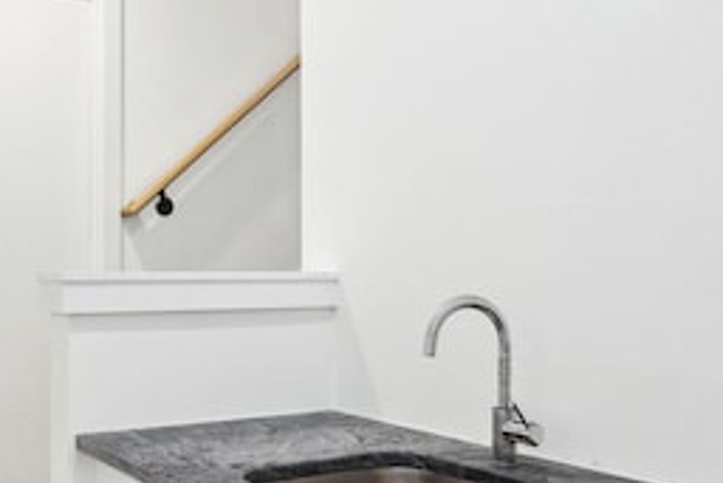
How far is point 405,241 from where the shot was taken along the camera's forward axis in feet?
5.93

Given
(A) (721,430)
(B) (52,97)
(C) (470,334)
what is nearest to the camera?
(A) (721,430)

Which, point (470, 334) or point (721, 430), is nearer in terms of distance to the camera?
point (721, 430)

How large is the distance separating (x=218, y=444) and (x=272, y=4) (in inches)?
83.0

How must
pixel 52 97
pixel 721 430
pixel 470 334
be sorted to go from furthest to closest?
1. pixel 52 97
2. pixel 470 334
3. pixel 721 430

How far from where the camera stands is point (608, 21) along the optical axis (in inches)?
57.4

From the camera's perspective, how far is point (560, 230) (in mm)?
1518

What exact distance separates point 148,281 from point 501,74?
78 cm

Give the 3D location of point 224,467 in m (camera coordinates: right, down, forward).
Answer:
(-0.24, 0.38, 1.37)

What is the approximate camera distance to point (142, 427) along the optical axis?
1.63m

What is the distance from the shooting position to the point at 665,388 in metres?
1.37

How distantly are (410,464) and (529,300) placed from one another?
14.1 inches

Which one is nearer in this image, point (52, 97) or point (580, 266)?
point (580, 266)

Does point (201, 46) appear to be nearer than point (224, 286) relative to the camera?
No

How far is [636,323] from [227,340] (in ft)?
2.64

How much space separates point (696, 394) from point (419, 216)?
0.64 meters

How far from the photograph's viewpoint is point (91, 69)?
275cm

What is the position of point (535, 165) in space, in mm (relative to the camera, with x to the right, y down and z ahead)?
(284, -130, 1560)

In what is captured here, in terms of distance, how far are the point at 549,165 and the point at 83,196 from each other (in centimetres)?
173

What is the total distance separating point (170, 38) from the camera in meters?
2.91

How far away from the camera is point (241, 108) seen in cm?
302

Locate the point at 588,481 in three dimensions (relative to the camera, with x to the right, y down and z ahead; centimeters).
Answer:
(34, 38, 139)

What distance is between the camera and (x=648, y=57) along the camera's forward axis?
1.40 meters
